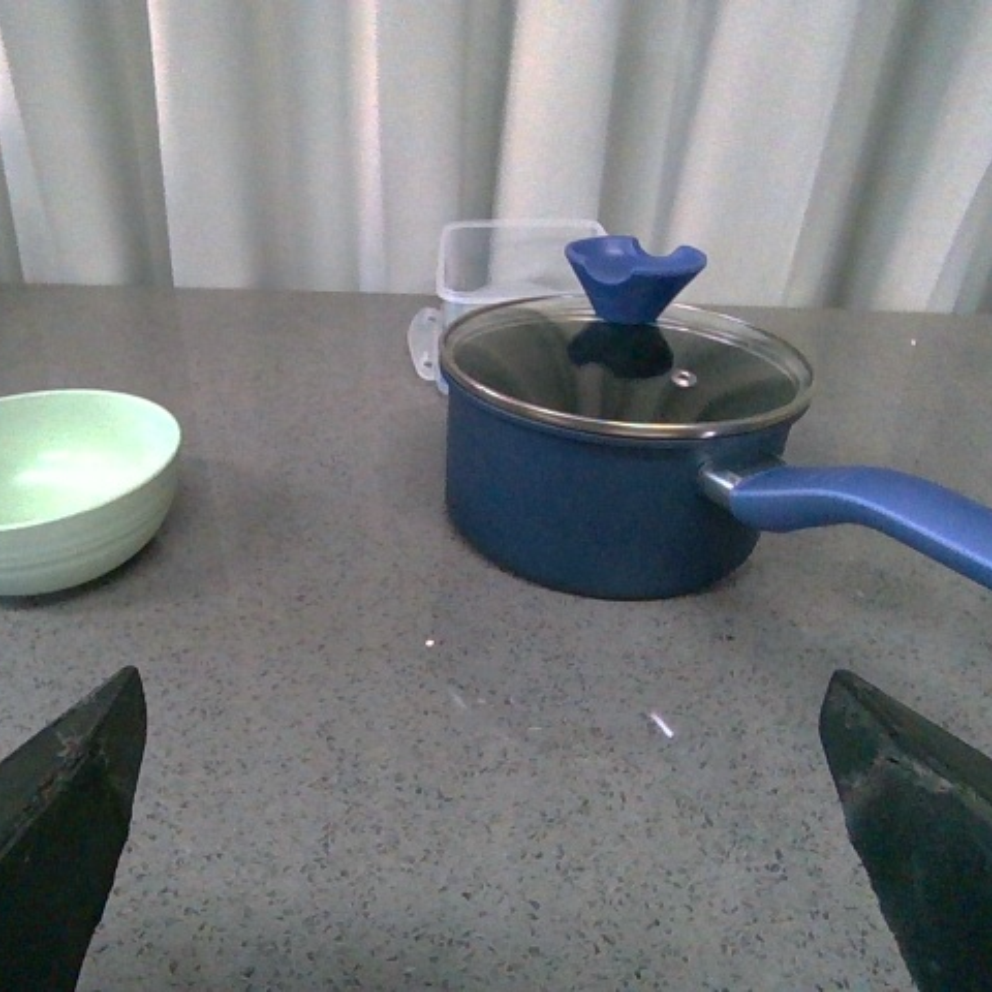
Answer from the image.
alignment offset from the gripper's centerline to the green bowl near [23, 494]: 20.2 cm left, 13.6 cm down.
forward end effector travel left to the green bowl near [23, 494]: 29.1 cm.
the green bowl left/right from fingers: 20.2 cm left.
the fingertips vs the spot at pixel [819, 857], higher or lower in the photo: Higher.
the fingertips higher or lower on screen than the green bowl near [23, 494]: Lower.
